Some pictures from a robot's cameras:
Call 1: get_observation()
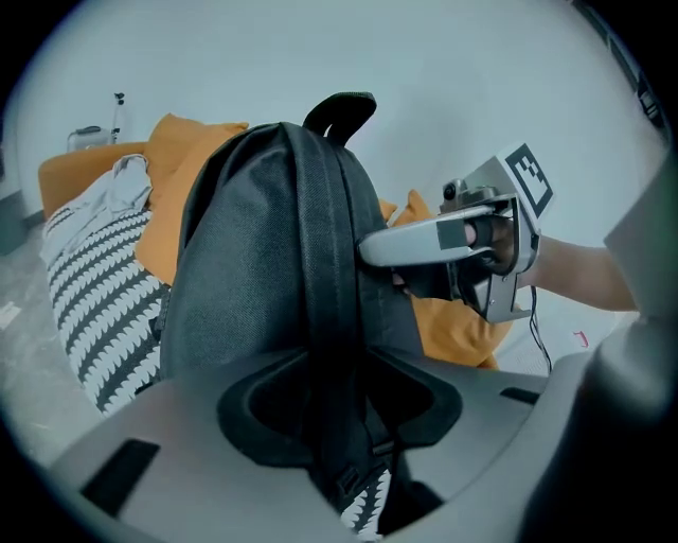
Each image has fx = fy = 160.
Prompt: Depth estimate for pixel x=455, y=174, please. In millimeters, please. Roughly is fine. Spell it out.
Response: Three hundred ninety-one millimetres

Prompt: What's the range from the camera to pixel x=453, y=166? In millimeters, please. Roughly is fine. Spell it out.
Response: Three hundred eighty-four millimetres

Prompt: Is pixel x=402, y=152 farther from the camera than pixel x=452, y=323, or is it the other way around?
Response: Pixel x=402, y=152

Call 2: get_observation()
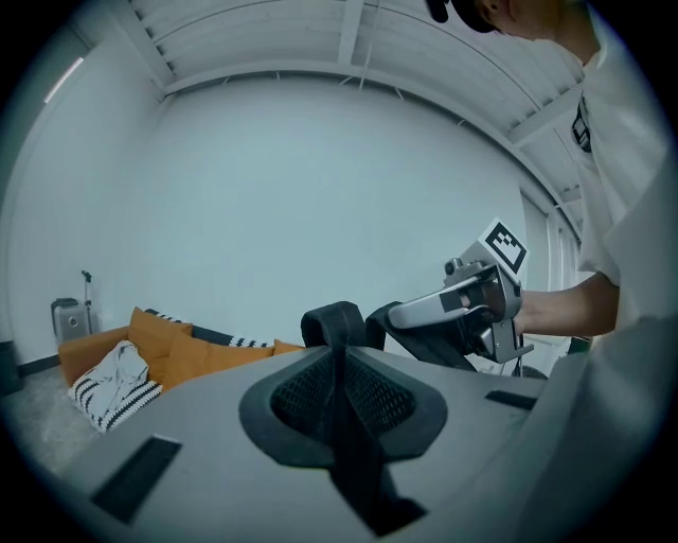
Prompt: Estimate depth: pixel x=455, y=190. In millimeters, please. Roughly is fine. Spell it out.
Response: One thousand one hundred three millimetres

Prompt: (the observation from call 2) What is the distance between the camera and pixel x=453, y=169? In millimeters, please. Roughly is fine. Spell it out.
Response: One thousand one hundred eighteen millimetres

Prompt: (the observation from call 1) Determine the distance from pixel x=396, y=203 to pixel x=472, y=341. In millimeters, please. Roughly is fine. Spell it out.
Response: Four hundred seventy-four millimetres

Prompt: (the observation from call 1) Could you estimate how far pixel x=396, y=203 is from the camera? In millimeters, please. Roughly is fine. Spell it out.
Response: Four hundred seventy-one millimetres

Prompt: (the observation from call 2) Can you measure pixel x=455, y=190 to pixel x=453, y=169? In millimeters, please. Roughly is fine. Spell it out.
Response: Two hundred thirty-three millimetres

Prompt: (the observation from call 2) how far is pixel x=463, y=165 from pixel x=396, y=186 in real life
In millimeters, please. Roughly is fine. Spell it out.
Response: Eight hundred seventy-nine millimetres

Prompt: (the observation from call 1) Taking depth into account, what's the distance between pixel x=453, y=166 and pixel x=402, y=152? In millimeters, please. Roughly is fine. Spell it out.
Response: One hundred sixty-nine millimetres

